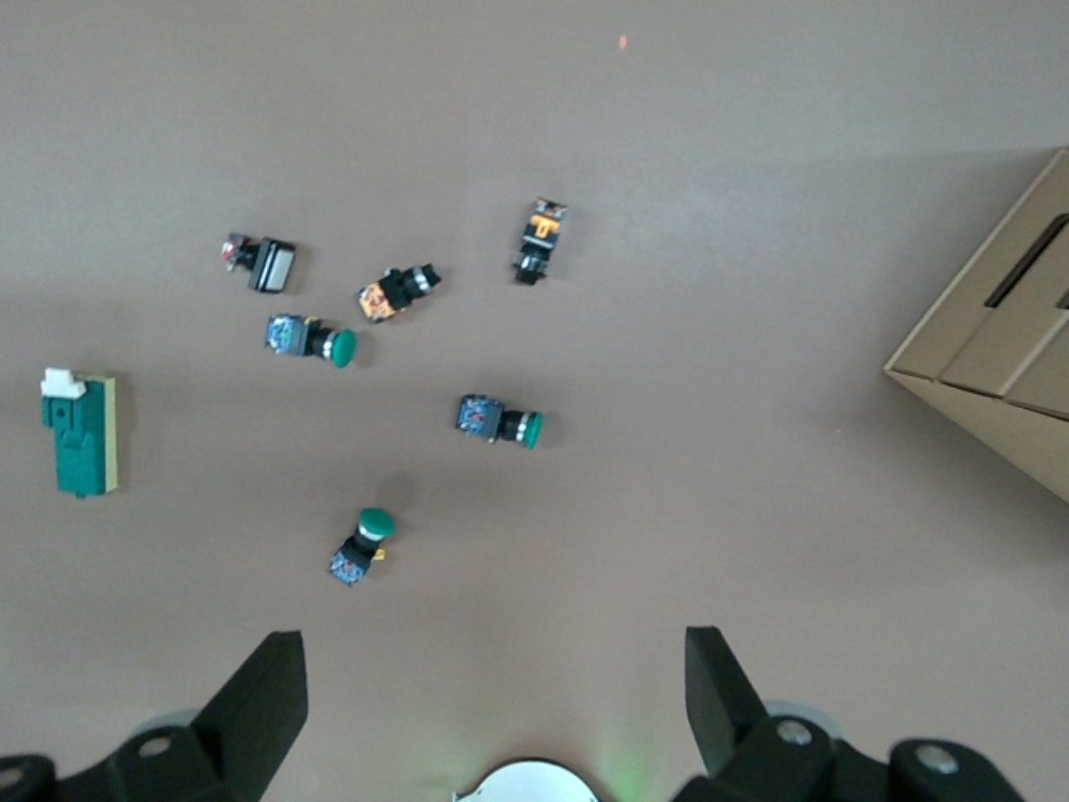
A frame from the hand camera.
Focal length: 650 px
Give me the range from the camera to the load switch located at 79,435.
64 cm
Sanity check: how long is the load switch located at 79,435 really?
13 cm
